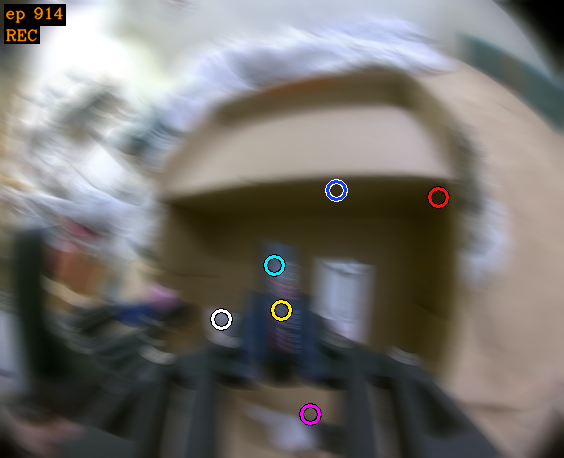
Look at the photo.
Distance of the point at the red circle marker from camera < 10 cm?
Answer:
nope
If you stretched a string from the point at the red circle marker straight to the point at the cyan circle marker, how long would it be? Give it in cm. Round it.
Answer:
14
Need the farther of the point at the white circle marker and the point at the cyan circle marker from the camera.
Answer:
point at the white circle marker
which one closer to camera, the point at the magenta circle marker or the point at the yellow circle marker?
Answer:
point at the yellow circle marker
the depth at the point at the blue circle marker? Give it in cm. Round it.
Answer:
16
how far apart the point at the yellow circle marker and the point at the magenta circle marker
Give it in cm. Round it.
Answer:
11
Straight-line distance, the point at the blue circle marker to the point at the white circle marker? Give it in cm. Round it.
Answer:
20
